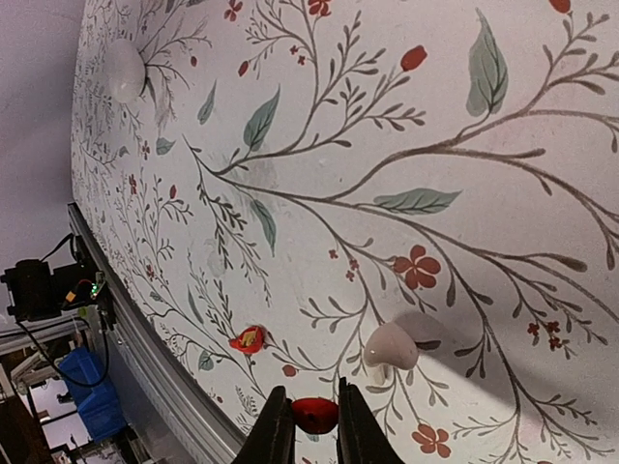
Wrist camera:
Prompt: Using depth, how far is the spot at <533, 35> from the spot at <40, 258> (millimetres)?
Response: 807 mm

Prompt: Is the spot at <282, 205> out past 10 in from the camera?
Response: no

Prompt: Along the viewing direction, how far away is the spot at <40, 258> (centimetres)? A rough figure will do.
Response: 54 cm

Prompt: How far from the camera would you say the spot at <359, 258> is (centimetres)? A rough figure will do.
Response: 12 cm

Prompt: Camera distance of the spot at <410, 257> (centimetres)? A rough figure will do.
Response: 10 cm

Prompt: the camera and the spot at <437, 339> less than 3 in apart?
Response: no

